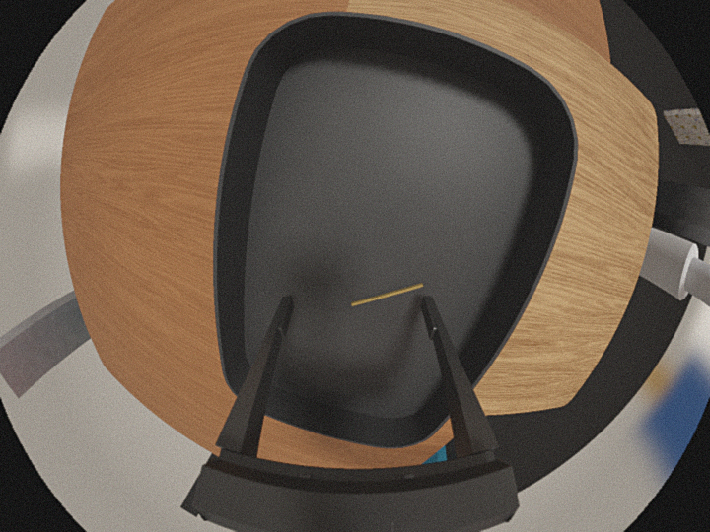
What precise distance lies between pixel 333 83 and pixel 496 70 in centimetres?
10.3

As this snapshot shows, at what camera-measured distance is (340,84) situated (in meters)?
0.120

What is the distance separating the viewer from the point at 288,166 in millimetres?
144

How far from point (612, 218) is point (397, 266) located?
0.690 feet

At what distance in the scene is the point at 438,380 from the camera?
0.613 ft

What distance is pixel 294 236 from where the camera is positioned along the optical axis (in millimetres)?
160

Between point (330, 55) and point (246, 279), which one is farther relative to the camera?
point (246, 279)

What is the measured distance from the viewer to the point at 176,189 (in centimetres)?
16.4

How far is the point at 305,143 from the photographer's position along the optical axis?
137mm

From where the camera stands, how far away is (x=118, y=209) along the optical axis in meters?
0.183

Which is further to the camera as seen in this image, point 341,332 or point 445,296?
point 341,332

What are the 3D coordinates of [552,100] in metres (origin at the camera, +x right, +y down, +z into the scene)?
(0.115, -0.096, 0.077)

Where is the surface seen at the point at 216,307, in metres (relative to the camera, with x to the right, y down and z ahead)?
(-0.099, 0.030, 0.146)

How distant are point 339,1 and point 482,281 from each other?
0.792ft

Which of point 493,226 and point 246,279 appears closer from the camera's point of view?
point 493,226

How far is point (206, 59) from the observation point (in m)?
0.119

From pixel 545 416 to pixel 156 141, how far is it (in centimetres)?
283.7
